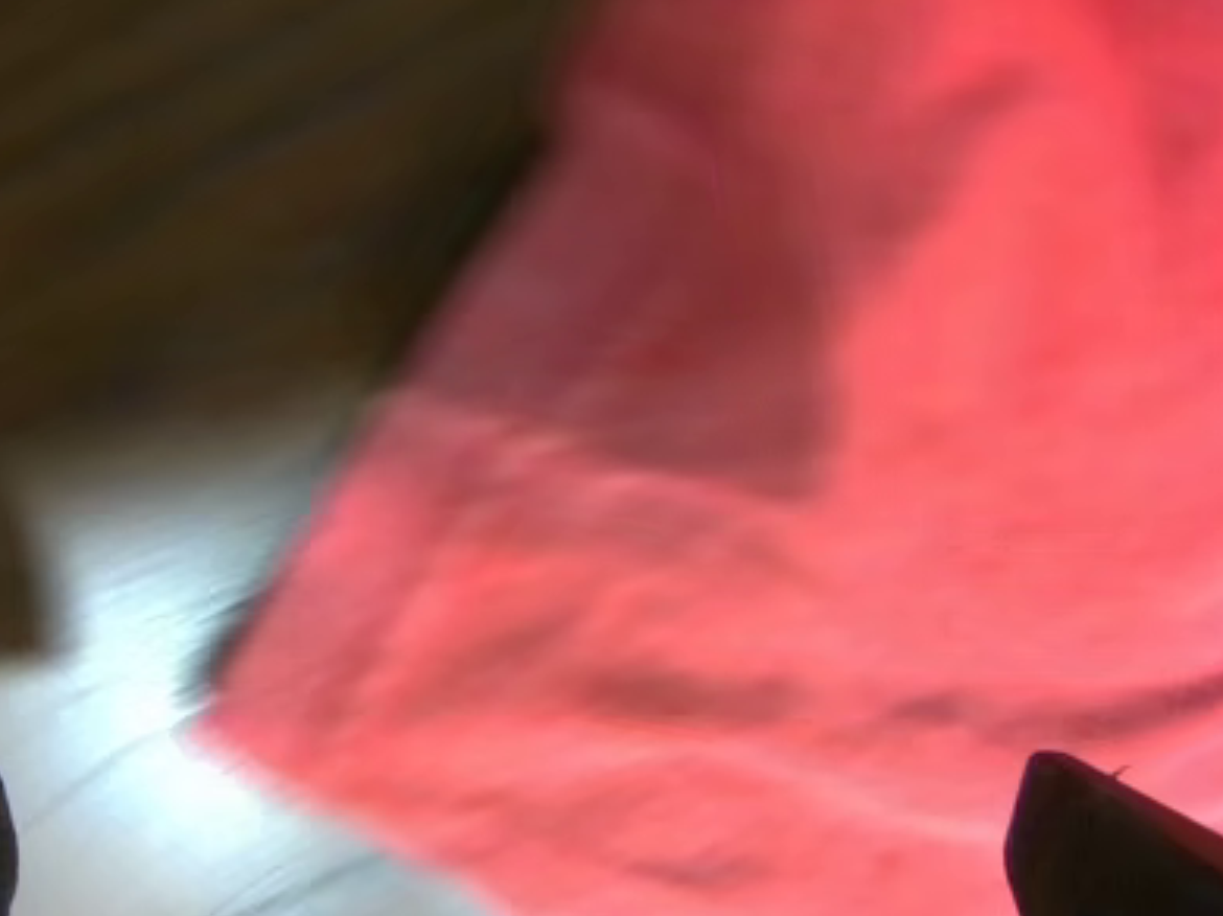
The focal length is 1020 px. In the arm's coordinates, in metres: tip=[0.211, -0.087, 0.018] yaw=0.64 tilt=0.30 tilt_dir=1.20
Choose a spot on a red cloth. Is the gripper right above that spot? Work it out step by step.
Red cloth: at (939, 443)
Where the gripper would land: (438, 696)
Offset right in the image ≈ 0.066 m
Offset up in the image ≈ 0.028 m
Image right, in the arm's axes = (cos(yaw), sin(yaw)) = (cos(0.64), sin(0.64)) = (0.802, 0.597)
Image up, in the arm's axes = (-sin(yaw), cos(yaw)) = (-0.597, 0.802)
Move = offset right * image right + offset up * image up = 0.066 * (0.802, 0.597) + 0.028 * (-0.597, 0.802) = (0.036, 0.062) m
Target = tip + move = (0.211, -0.087) + (0.036, 0.062) = (0.247, -0.025) m
Length of the move = sqrt(0.036^2 + 0.062^2) = 0.072 m
Lined up (within 0.02 m)? 0.072 >= 0.02, so no
